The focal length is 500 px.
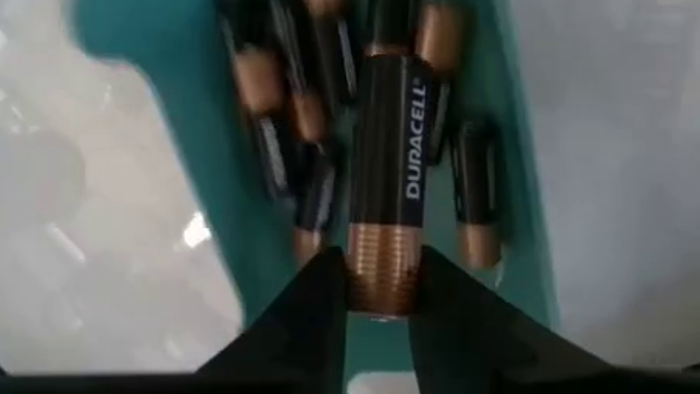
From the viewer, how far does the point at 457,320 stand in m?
0.075

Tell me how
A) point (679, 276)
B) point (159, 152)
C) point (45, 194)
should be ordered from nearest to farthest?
point (679, 276) → point (159, 152) → point (45, 194)

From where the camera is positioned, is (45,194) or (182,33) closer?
(182,33)

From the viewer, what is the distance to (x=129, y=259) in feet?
0.794

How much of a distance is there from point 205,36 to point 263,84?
0.029 meters

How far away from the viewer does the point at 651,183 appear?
0.159 meters

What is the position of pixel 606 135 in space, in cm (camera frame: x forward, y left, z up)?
(15.7, -7.9, 1.9)

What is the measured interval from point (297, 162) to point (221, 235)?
0.035 m

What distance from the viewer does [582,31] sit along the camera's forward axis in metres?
0.145

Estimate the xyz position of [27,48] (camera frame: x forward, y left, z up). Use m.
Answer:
(0.203, 0.135, 0.062)

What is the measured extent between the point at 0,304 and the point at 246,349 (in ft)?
1.004

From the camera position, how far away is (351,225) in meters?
0.098

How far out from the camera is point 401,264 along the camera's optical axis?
9.4 centimetres

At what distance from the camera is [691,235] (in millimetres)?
163

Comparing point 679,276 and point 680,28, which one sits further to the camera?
point 679,276

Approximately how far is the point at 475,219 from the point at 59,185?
7.54 inches

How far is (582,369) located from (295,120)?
0.401ft

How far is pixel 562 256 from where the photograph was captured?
0.179 meters

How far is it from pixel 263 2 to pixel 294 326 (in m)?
0.120

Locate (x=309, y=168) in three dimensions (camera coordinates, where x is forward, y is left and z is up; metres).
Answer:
(0.172, 0.014, 0.010)

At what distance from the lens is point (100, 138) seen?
0.701 feet

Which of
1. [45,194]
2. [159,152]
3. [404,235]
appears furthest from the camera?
[45,194]

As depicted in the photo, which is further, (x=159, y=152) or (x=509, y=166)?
(x=159, y=152)
